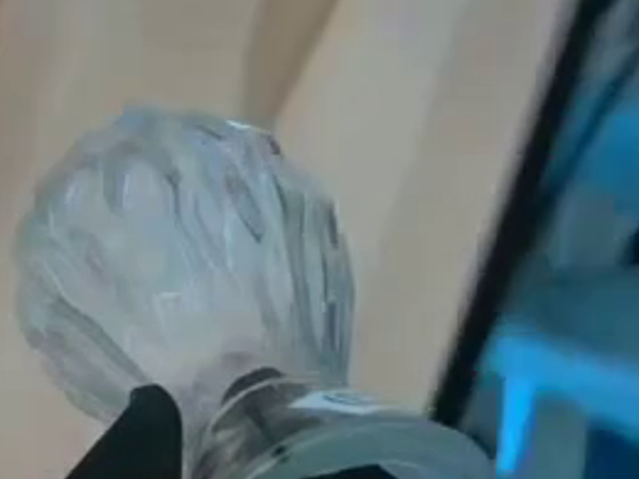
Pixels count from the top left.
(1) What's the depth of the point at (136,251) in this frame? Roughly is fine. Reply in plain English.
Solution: In camera coordinates, the point at (136,251) has a depth of 12 cm.
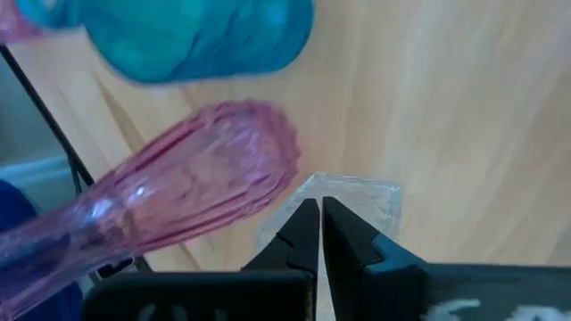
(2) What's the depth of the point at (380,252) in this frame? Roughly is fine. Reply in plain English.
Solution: In camera coordinates, the point at (380,252) has a depth of 6 cm.
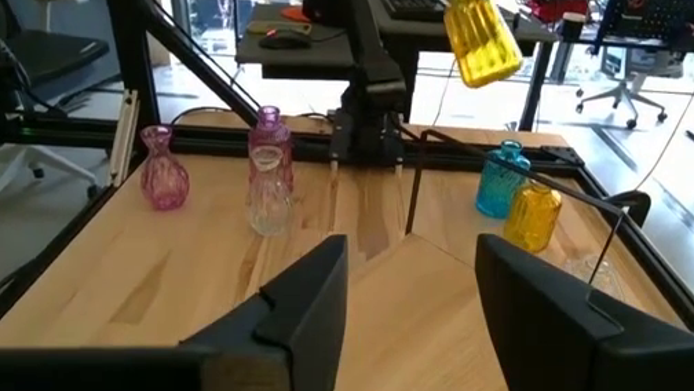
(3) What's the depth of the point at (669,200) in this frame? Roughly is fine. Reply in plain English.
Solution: In camera coordinates, the point at (669,200) has a depth of 236 cm.
